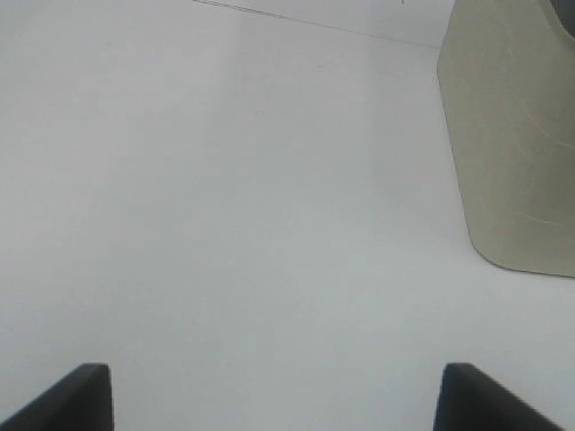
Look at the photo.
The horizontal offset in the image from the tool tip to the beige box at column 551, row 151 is 160mm right.
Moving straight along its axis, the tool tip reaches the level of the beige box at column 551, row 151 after 222mm.
